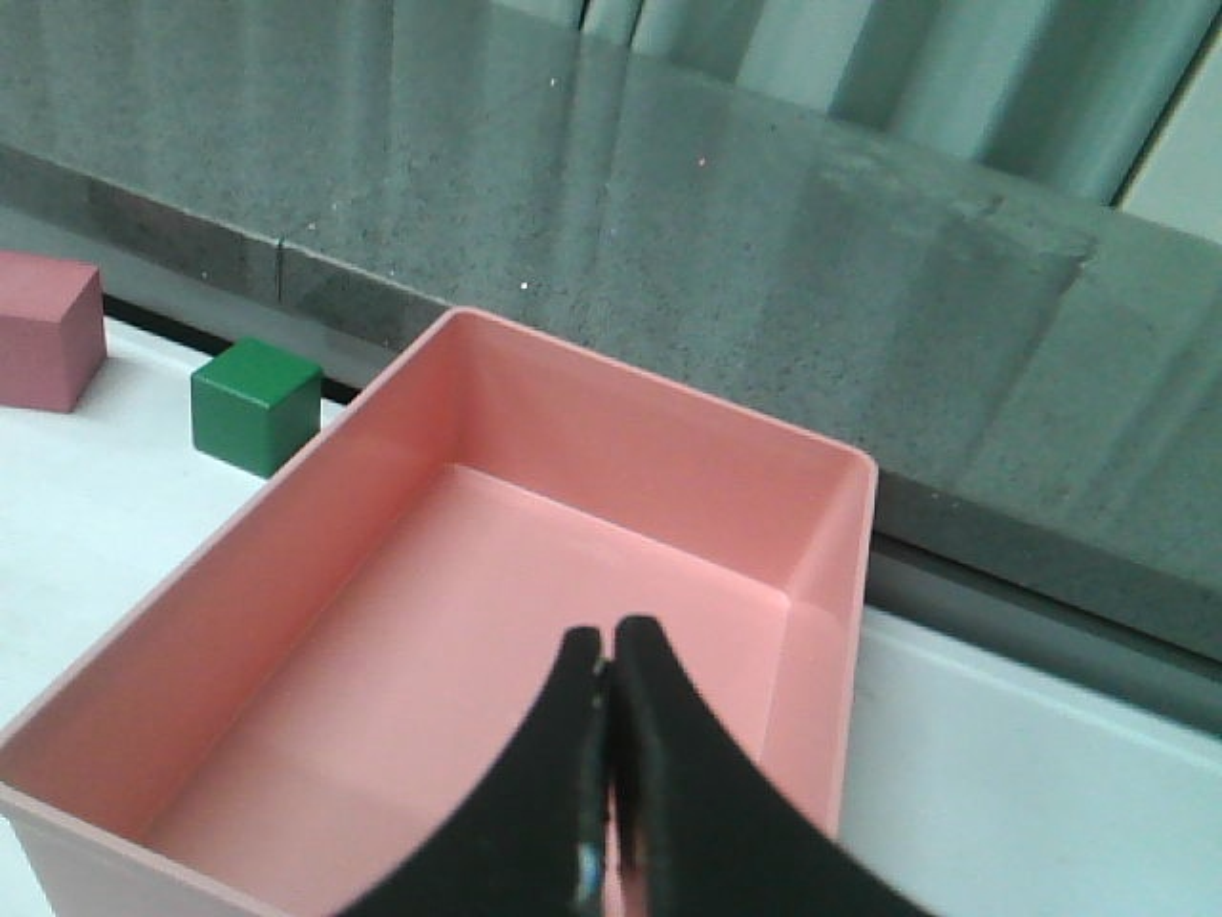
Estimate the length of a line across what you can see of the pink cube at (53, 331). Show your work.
Physical span: about 8.5 cm
Opposite edges: (53, 258), (53, 409)
Apparent span = 409 - 258 = 151 px
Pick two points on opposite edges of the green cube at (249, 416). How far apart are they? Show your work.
Physical span: about 6.8 cm
Opposite edges: (231, 463), (277, 348)
Apparent span = sqrt((277 - 231)^2 + (463 - 348)^2) = 124 px
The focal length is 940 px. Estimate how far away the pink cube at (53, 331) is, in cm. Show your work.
Distance = focal length * physical span / apparent span = 940 * 8.5 / 151 = 52.9 cm
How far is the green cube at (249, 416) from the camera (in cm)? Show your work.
Distance = focal length * physical span / apparent span = 940 * 6.8 / 124 = 51.5 cm
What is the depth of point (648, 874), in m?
0.07
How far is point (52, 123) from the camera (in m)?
0.58
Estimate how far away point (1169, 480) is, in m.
0.56
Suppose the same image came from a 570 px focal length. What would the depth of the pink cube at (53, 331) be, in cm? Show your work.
Distance = focal length * physical span / apparent span = 570 * 8.5 / 151 = 32.1 cm
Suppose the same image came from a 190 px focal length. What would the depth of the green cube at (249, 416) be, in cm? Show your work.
Distance = focal length * physical span / apparent span = 190 * 6.8 / 124 = 10.4 cm
